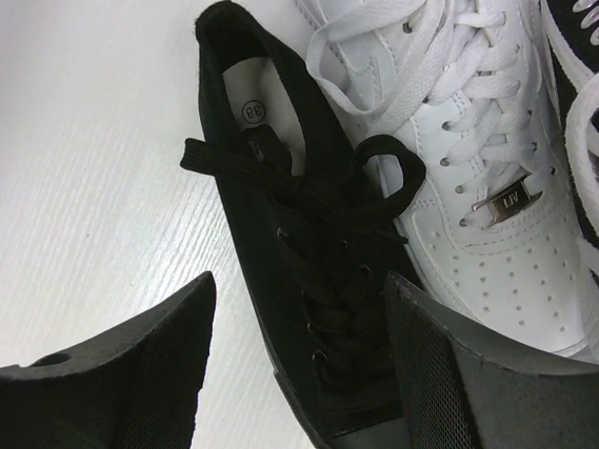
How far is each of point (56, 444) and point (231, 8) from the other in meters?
0.163

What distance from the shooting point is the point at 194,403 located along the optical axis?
120 millimetres

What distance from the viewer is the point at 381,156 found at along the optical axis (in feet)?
0.575

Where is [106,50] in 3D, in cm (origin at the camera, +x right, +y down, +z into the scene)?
(-11.6, -10.5, 24.8)

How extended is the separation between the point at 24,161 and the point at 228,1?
0.170 metres

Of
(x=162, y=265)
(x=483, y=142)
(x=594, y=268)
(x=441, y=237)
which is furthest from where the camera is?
(x=162, y=265)

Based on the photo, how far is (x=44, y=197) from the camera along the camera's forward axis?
0.249 m

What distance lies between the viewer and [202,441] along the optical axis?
238 millimetres

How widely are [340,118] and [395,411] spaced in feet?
0.451

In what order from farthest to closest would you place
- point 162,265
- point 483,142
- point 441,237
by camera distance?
point 162,265 > point 441,237 > point 483,142

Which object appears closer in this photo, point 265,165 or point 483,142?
point 483,142

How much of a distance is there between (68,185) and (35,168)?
24 millimetres

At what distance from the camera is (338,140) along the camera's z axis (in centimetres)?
18.5

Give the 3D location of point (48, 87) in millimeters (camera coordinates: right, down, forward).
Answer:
(-153, -84, 251)

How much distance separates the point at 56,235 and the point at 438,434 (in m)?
0.242

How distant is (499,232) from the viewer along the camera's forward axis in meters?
0.162

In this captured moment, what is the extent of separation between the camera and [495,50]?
14.2cm

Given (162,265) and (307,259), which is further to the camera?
(162,265)

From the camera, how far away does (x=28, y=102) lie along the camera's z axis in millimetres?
251

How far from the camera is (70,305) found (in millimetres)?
247

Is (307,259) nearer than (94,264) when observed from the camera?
Yes

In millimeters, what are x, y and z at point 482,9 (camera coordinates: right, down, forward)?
(61, -72, 136)
